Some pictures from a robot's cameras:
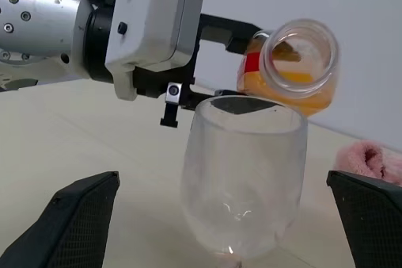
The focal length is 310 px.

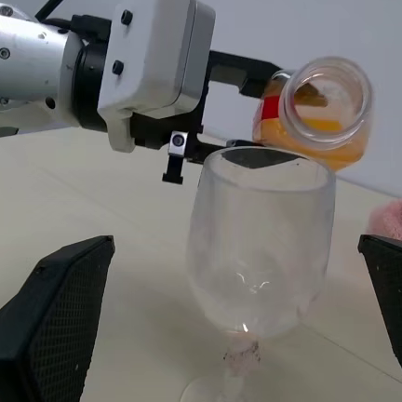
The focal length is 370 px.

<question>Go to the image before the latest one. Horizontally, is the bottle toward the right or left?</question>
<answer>right</answer>
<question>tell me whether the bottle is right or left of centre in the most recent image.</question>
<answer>right</answer>
